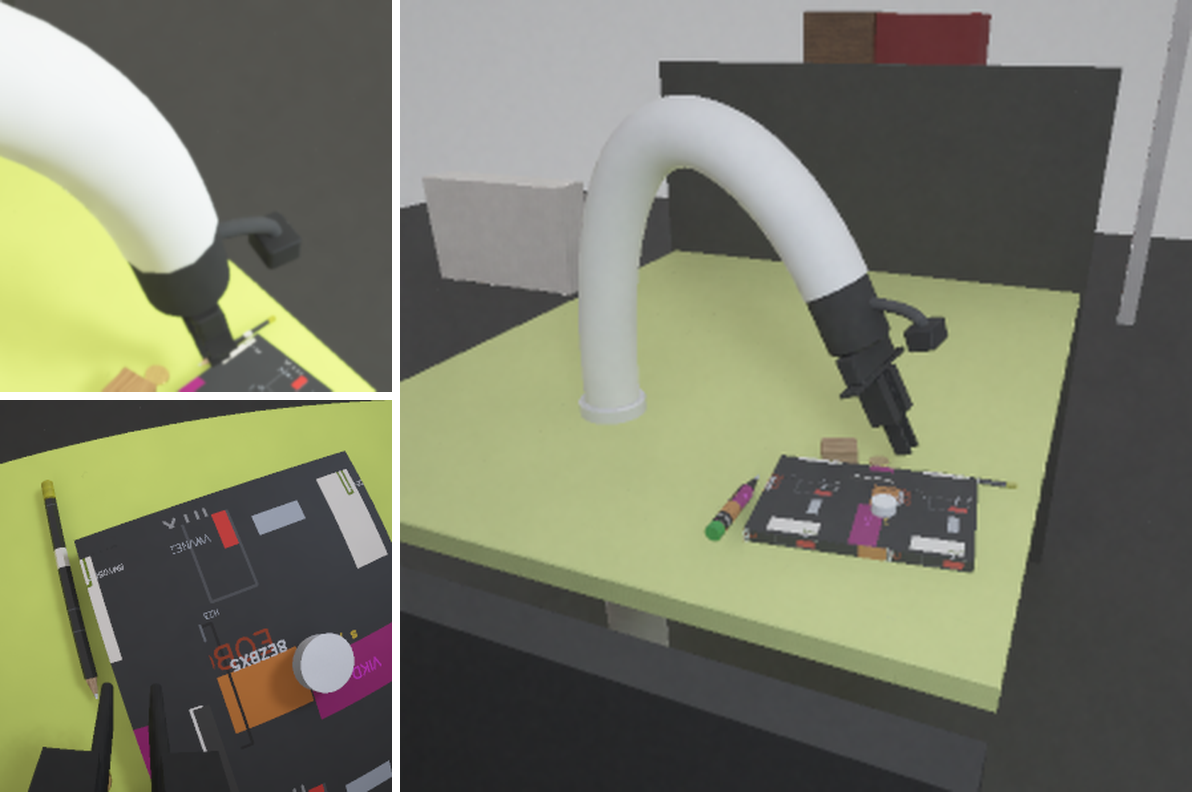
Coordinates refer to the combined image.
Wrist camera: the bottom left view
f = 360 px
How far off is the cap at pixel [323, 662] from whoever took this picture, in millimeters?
153 millimetres
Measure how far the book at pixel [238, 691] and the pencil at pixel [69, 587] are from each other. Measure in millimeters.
96 millimetres
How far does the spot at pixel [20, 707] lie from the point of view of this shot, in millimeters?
168 millimetres
